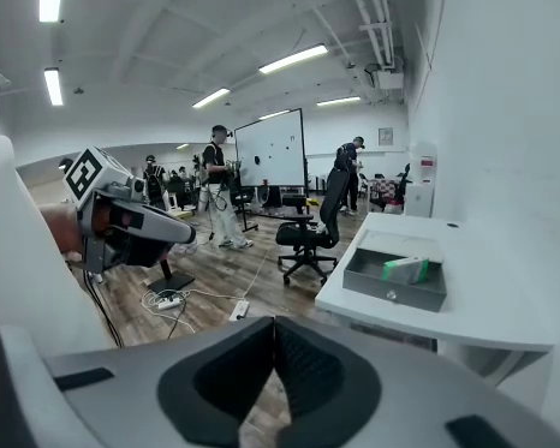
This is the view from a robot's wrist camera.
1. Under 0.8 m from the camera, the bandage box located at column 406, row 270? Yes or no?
yes
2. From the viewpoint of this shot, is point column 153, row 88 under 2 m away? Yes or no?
no
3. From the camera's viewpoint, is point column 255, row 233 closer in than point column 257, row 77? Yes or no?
yes
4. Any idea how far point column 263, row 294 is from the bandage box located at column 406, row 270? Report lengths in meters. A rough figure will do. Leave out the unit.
1.3
